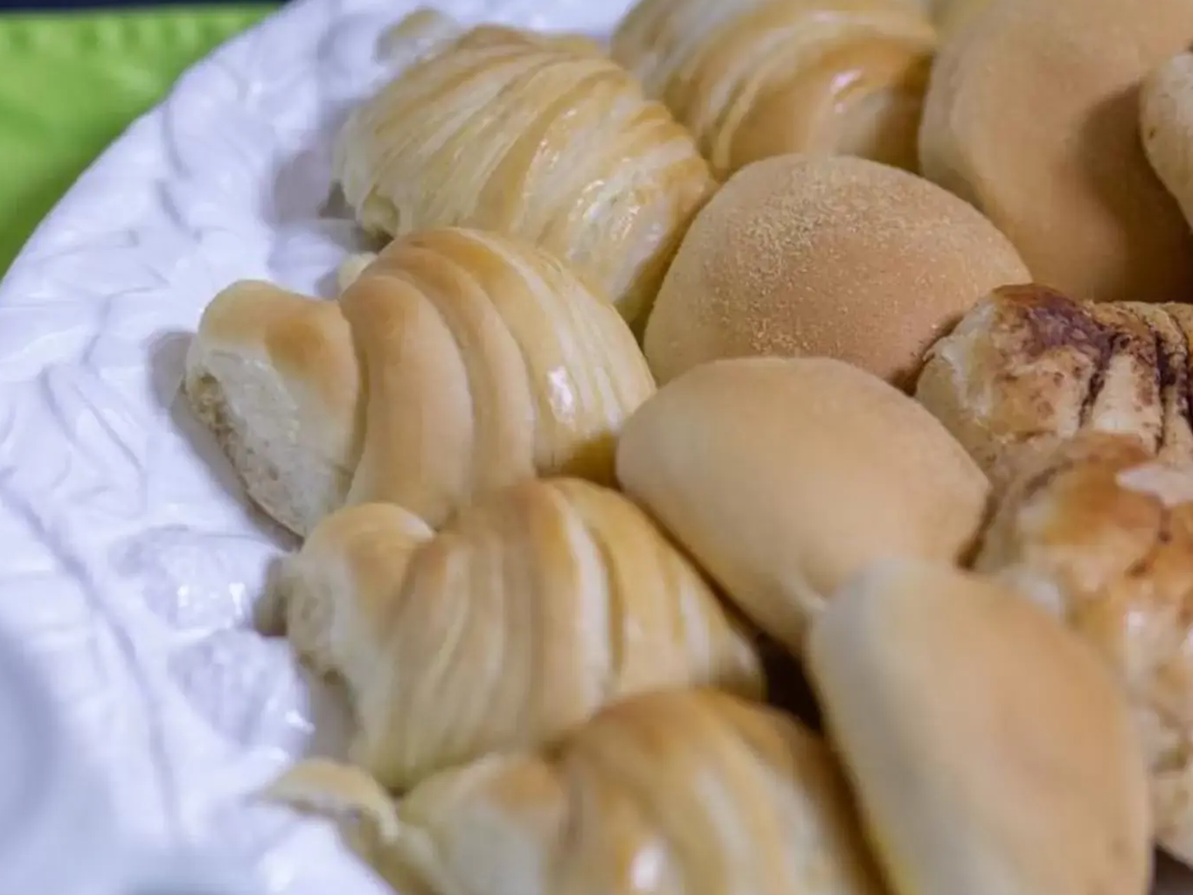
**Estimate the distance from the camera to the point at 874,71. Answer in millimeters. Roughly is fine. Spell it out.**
Seven hundred millimetres

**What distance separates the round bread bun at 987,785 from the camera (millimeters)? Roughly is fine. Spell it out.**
Five hundred twenty-seven millimetres

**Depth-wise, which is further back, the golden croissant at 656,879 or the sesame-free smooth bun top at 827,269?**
The sesame-free smooth bun top

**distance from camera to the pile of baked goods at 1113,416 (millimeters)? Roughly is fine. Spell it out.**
Six hundred seven millimetres

